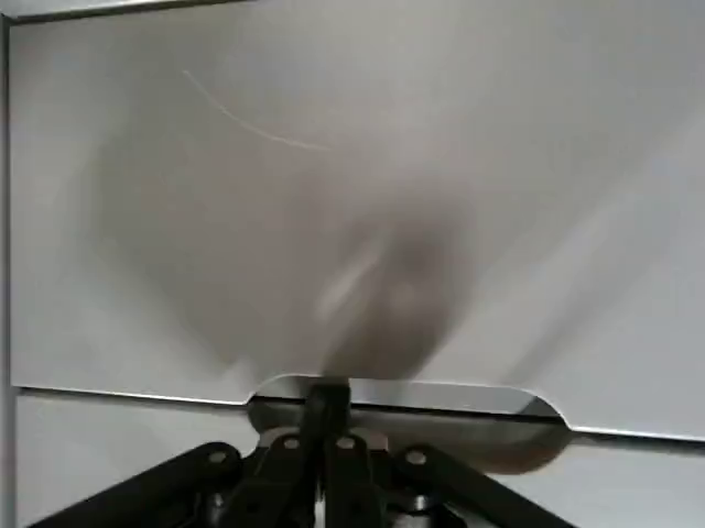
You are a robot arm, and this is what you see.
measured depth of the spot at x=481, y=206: 0.138 metres
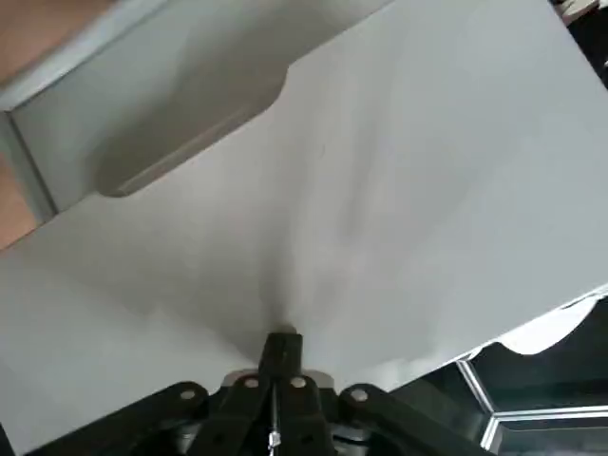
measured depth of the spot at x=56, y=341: 0.168 metres
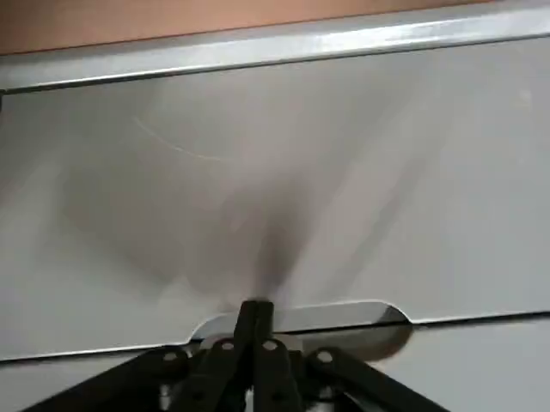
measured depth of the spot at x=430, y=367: 0.151 metres
